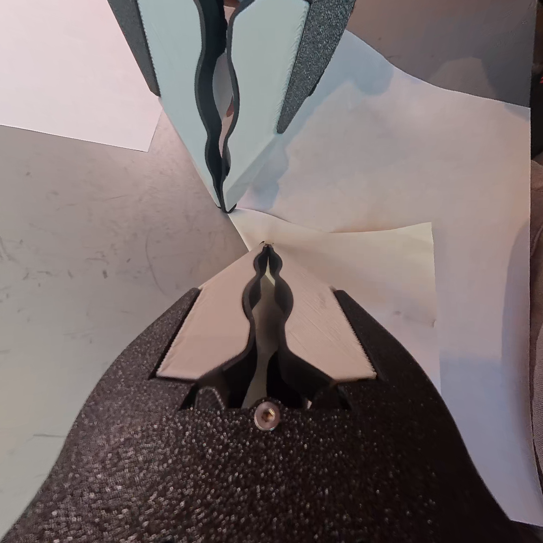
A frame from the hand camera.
What is the distance between the camera and the point at x=391, y=229? Give it in centimeters. Use a full sentence. -> The point at x=391, y=229 appears at a camera distance of 16.1 centimeters.
Can you see whether the point at x=255, y=228 or the point at x=308, y=30 is farther from the camera? Use a full sentence. -> Comparing the point at x=308, y=30 and the point at x=255, y=228, the more distant object is the point at x=255, y=228.
From where this photo was taken, how far away is the point at x=71, y=149? Give it in centimeters. Use a full sentence. -> The distance from the camera to the point at x=71, y=149 is 16.6 centimeters.
the point at x=388, y=429 further from lens than the point at x=105, y=210
Reply YES or NO. -> NO
Judging from the image, how far is the point at x=308, y=30 from the point at x=71, y=149? Give it in centimeters. Use a full sentence. -> As the crow flies, the point at x=308, y=30 to the point at x=71, y=149 is 18.1 centimeters.
What's the depth of the point at x=505, y=263 in this frame? Give it in centimeters. Use a full sentence. -> Along the camera's viewing axis, the point at x=505, y=263 is 15.8 centimeters out.
Measure the point at x=105, y=210 to the point at x=505, y=263, straight line. Give it in centimeters. Use a full sentence. -> The segment joining the point at x=105, y=210 and the point at x=505, y=263 has a length of 27.9 centimeters.
